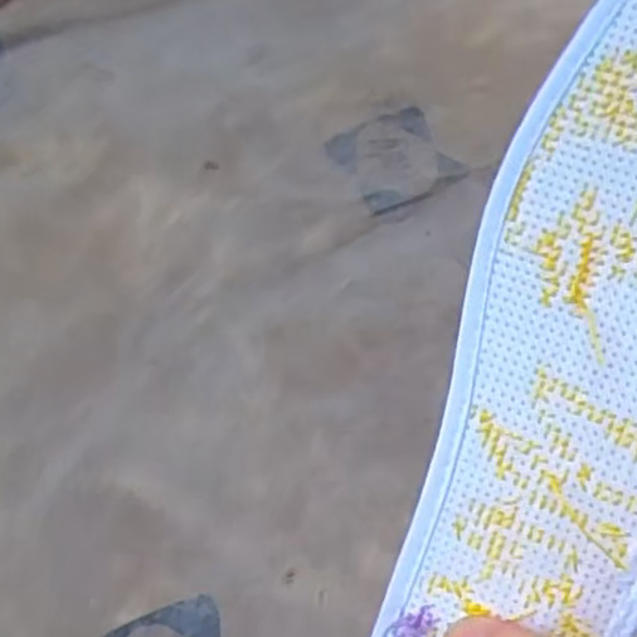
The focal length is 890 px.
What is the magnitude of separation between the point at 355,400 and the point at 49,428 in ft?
0.956

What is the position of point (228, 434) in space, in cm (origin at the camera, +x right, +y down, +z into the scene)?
(-7.7, 10.2, 78.7)

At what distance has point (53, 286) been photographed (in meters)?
0.965

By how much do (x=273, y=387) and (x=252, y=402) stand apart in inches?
0.91

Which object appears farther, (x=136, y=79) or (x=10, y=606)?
(x=136, y=79)

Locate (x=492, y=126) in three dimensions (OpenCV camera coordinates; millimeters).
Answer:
(189, -206, 953)

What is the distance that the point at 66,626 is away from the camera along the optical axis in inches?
27.94

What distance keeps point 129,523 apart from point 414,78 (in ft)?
1.992

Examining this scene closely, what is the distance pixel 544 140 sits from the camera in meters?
0.199

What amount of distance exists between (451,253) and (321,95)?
32.9 centimetres

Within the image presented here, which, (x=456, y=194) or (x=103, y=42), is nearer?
(x=456, y=194)

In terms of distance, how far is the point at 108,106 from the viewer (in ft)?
4.114

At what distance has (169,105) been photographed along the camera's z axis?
1237mm

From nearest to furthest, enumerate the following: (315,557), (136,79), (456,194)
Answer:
(315,557) < (456,194) < (136,79)

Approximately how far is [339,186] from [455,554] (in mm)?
808

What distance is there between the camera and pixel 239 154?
3.445ft

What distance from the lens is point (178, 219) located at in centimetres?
99.7

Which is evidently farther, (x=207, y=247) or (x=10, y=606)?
(x=207, y=247)

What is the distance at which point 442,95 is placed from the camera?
3.397 ft

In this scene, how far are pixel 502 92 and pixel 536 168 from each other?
0.862 m

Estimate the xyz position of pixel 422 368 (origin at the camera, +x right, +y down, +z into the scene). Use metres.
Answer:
(0.091, 0.043, 0.767)

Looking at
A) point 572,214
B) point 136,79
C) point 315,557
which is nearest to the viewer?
point 572,214

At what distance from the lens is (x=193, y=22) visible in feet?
4.187
